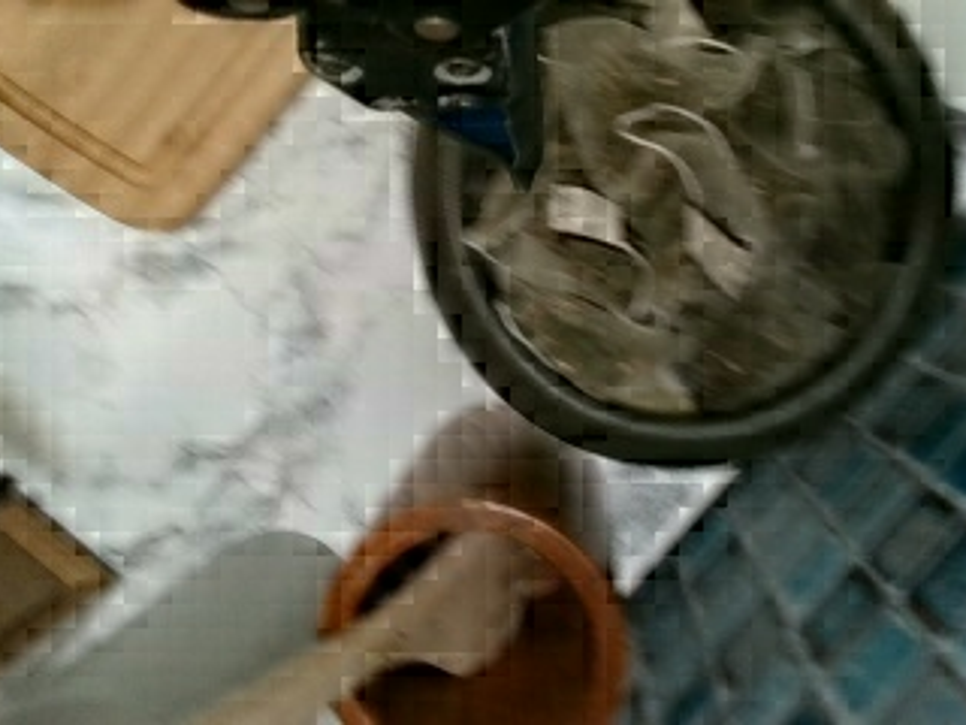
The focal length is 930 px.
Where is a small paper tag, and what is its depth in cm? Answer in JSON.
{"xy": [587, 215], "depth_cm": 24.7}
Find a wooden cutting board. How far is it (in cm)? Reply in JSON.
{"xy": [128, 92], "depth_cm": 37.4}
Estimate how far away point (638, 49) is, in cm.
25.0
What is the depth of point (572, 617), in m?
0.35
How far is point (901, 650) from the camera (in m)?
0.26
